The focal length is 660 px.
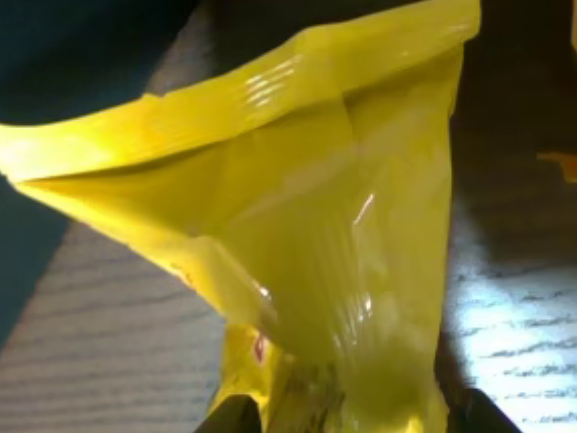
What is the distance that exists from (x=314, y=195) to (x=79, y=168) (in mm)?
29

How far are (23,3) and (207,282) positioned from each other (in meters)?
0.039

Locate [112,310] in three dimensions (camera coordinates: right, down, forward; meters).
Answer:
(-0.037, 0.020, 0.144)

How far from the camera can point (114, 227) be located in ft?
0.275

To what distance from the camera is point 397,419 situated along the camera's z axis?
93 millimetres

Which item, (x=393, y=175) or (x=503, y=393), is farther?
(x=503, y=393)

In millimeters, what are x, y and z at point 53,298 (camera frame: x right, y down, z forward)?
(-50, 18, 148)

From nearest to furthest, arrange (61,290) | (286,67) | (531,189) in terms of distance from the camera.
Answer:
(286,67)
(531,189)
(61,290)

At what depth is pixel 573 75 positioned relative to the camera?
9.9 cm

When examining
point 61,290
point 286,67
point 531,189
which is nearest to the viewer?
point 286,67

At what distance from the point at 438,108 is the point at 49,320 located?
0.102m

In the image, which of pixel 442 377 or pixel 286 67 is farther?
pixel 442 377

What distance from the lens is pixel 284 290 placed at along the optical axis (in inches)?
3.42

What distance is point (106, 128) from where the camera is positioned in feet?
0.264

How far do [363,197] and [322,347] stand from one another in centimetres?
2.1

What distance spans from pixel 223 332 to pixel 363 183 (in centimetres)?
6.0

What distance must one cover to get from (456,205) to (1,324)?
0.099 meters

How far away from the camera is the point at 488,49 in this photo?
0.102m

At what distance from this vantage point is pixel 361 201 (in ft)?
0.288

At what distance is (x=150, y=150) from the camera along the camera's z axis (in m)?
0.084

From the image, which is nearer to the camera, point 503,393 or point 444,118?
point 444,118

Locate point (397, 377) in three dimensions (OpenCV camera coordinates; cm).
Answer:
(1.6, 2.3, 9.2)

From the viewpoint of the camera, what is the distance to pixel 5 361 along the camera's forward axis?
160mm
